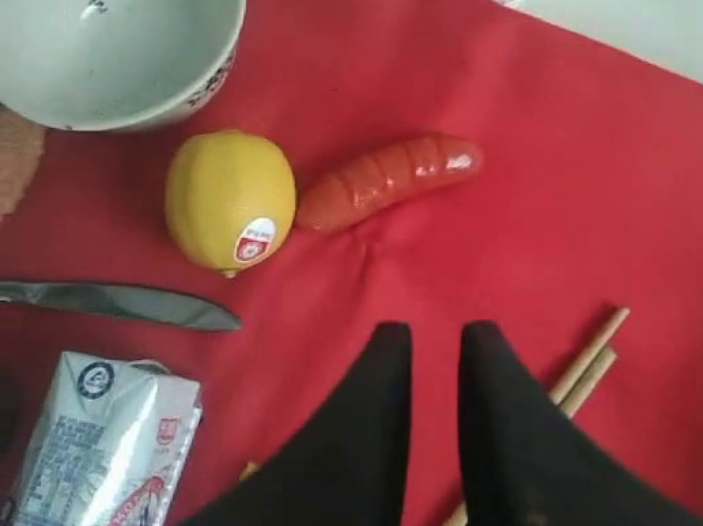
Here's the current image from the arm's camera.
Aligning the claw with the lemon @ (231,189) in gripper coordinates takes 8.4 centimeters left and 2.7 centimeters down.
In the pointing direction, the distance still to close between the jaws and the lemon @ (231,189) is 16.4 centimeters.
